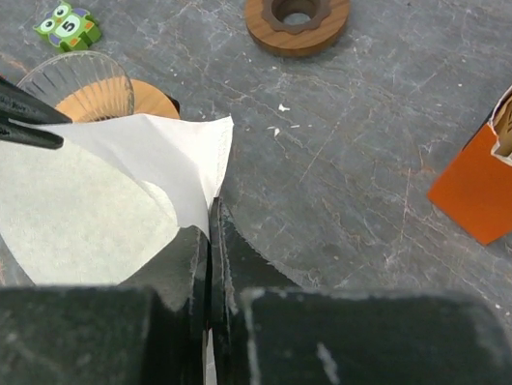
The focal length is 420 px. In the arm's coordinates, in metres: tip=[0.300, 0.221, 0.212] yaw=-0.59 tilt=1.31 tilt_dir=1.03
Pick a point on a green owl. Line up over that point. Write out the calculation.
Green owl: pixel (68, 29)
Spot straight below the gripper: (260, 288)
Offset right in the picture ≈ -0.199 m
Offset up in the picture ≈ 0.279 m
Picture right, in the arm's axes = (cos(yaw), sin(yaw)) = (cos(-0.59), sin(-0.59)) = (0.831, -0.556)
Picture up, in the arm's axes = (-sin(yaw), cos(yaw)) = (0.556, 0.831)
Move = offset right · picture right + offset up · picture up = -0.199 · (0.831, -0.556) + 0.279 · (0.556, 0.831) = (-0.010, 0.342) m
Goal = tip + move = (0.300, 0.221) + (-0.010, 0.342) = (0.290, 0.563) m
Length of the move = √((-0.010)² + 0.342²) = 0.342 m
Already lined up (within 0.02 m)? 0.342 ≥ 0.02, so no
